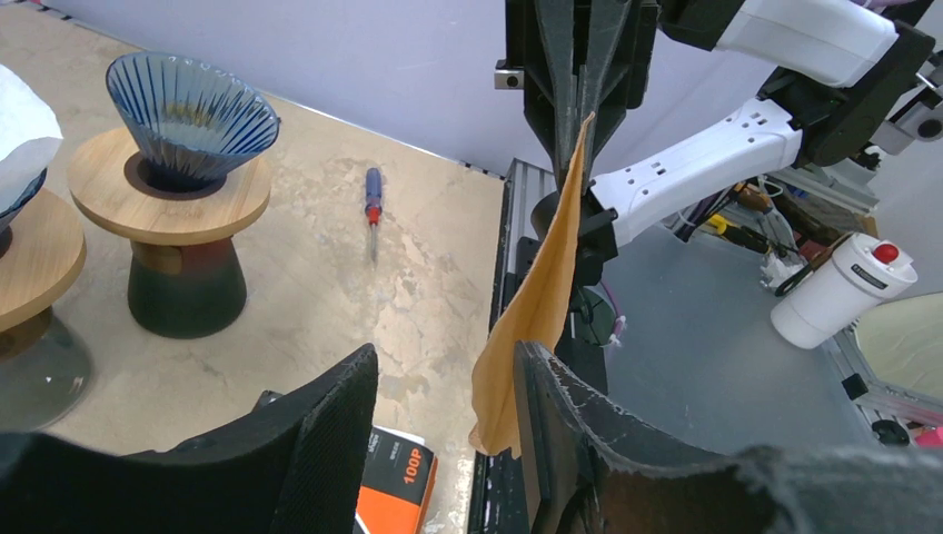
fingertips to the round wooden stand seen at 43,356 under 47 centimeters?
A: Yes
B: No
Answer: A
